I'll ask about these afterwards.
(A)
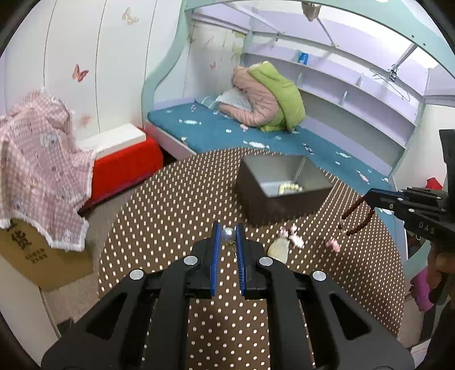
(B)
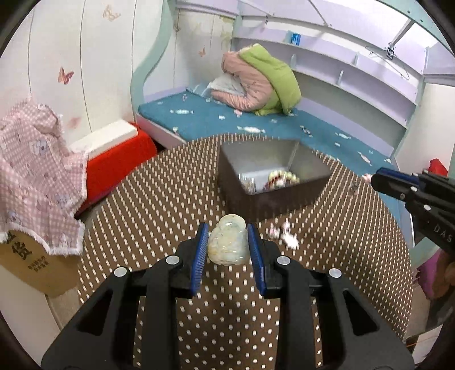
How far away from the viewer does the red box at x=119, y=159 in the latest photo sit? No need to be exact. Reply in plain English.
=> The depth is 96 cm.
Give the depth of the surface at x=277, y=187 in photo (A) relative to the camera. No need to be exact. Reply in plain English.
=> I'd estimate 34 cm.
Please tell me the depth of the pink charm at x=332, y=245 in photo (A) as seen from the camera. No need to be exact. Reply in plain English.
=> I'd estimate 24 cm.
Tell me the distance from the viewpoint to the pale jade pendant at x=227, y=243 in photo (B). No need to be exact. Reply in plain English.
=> 12 cm or so.
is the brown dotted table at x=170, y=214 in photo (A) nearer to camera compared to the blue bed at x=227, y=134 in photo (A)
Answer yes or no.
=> Yes
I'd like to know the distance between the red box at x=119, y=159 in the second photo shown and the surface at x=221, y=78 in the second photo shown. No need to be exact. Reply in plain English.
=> Close to 100 cm.
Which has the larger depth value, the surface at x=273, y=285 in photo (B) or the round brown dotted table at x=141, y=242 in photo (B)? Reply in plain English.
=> I think the round brown dotted table at x=141, y=242 in photo (B).
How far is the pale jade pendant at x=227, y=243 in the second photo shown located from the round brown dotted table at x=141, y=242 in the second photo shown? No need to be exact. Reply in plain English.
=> 13 cm or so.
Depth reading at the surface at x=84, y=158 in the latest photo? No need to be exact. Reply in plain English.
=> Close to 76 cm.
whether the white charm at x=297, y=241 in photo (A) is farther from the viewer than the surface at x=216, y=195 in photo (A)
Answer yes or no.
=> No
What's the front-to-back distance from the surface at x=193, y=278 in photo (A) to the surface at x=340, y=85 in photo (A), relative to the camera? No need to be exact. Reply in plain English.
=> The surface at x=340, y=85 in photo (A) is farther by 107 cm.
